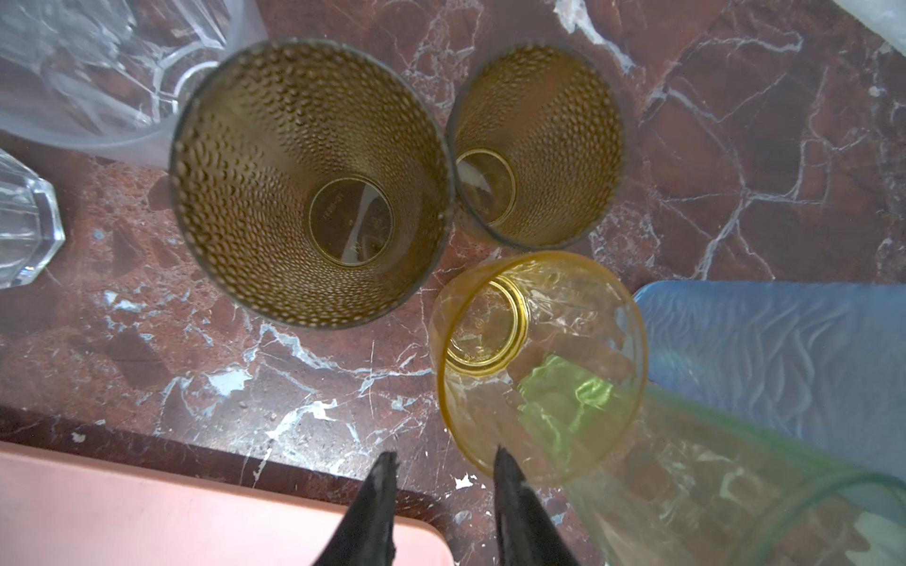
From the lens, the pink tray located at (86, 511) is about 17.0 cm away.
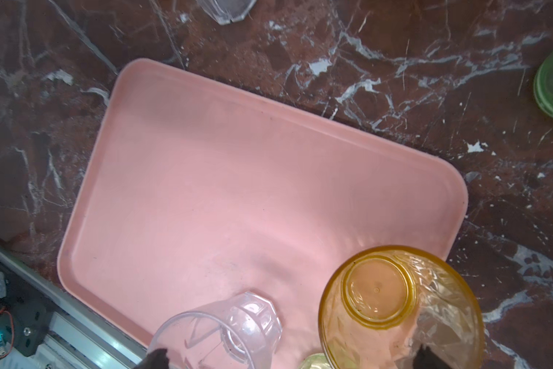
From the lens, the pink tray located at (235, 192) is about 25.9 cm away.
